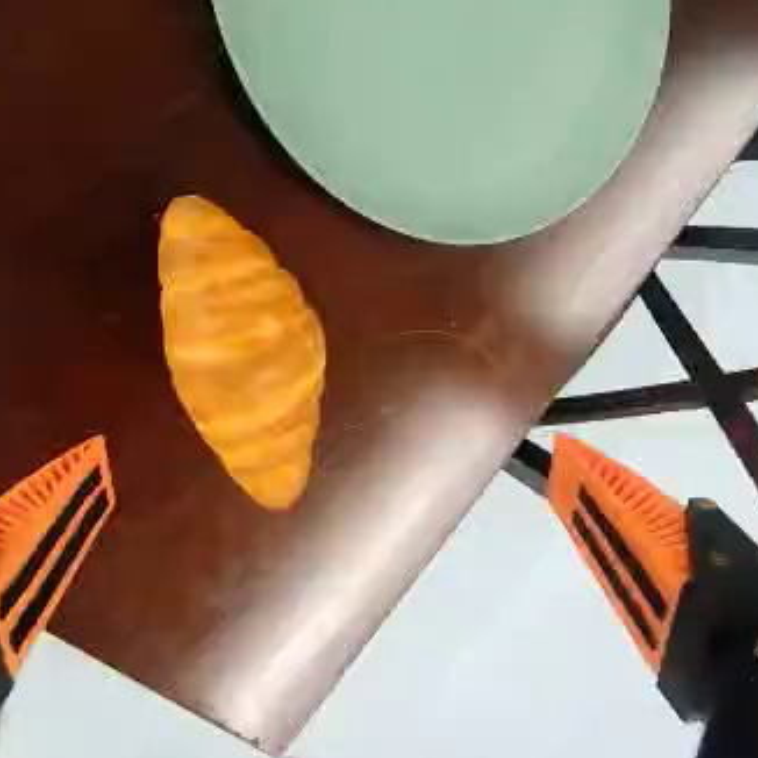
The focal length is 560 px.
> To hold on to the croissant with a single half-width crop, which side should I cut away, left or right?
right
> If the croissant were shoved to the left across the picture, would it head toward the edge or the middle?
the edge
